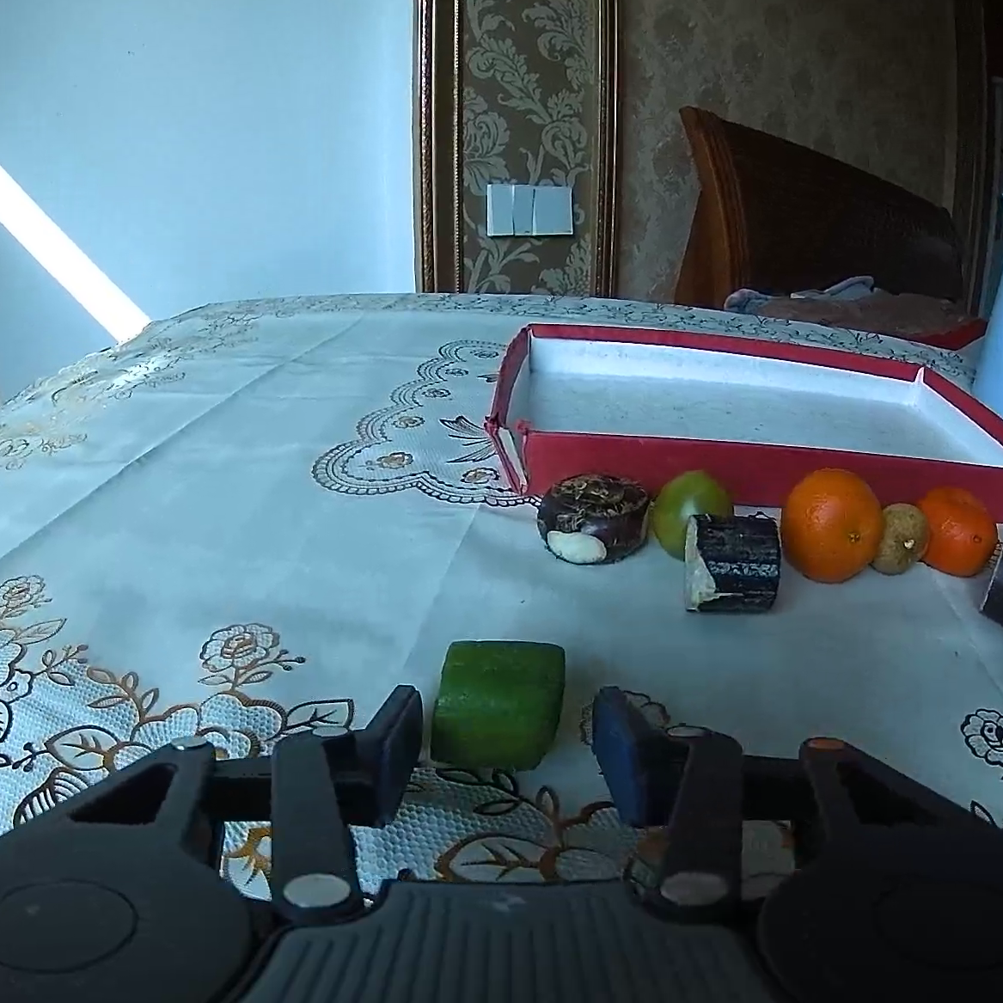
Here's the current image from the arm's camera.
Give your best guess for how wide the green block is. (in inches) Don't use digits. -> One inch.
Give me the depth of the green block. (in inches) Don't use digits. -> Six inches.
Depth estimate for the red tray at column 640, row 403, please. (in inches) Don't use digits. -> Fifteen inches.
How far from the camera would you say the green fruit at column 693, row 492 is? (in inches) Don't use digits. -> Nine inches.
